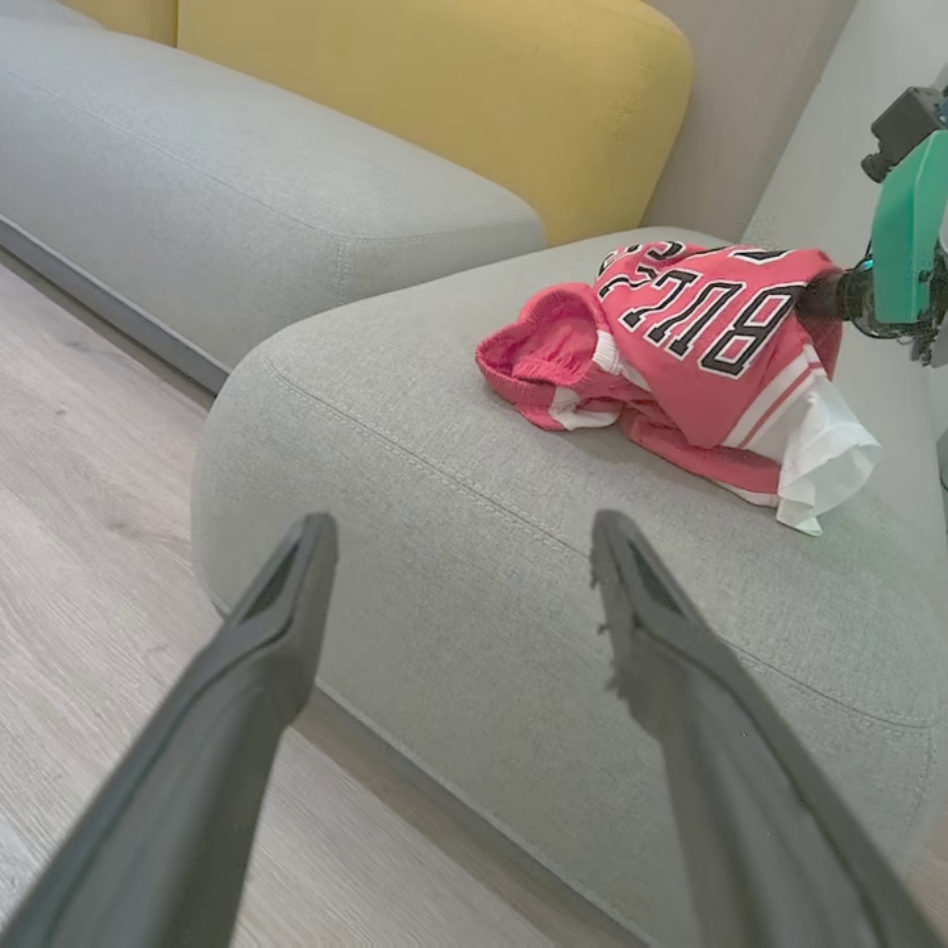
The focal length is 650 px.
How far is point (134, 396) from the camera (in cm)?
90.4
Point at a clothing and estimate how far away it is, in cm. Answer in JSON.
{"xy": [674, 350], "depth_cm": 36.8}
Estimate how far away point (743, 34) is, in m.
1.138
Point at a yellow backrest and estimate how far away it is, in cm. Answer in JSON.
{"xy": [533, 87], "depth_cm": 108.9}
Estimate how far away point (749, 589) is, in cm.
36.4
